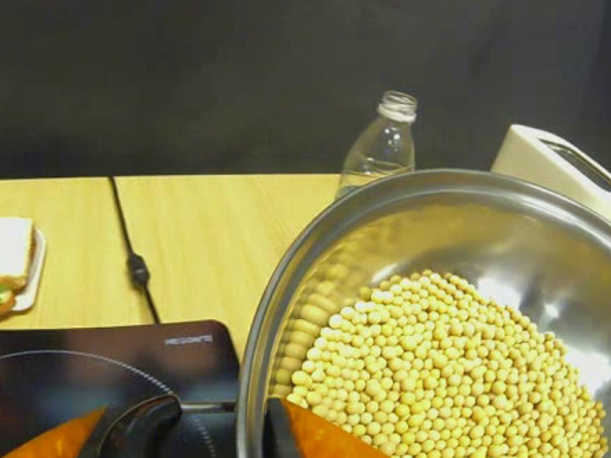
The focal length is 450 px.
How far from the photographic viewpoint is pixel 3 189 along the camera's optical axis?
0.483 metres

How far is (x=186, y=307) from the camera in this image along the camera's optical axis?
1.321ft

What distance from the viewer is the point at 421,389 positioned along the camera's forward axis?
204 millimetres

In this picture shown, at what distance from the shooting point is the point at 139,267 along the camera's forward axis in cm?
40.2

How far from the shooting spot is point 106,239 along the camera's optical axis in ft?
1.487

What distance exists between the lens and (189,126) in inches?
23.79

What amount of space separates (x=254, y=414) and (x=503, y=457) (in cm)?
14.6

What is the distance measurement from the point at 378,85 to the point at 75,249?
52.1 centimetres

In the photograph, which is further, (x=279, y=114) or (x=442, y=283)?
(x=279, y=114)

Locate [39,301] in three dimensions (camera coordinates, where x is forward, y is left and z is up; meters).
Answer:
(0.353, 0.242, -0.081)

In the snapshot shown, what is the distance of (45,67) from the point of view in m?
0.462

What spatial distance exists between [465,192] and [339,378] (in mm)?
133

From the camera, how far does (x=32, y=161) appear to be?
0.546 meters

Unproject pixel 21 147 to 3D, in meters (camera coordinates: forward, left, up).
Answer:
(0.524, 0.395, 0.132)

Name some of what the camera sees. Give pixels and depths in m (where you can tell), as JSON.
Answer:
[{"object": "black cable", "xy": [134, 263]}, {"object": "steel pot", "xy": [540, 247], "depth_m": 0.258}]

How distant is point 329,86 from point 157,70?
0.844ft

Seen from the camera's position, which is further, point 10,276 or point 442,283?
point 10,276

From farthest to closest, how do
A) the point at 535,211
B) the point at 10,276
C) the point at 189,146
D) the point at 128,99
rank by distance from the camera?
1. the point at 189,146
2. the point at 128,99
3. the point at 10,276
4. the point at 535,211
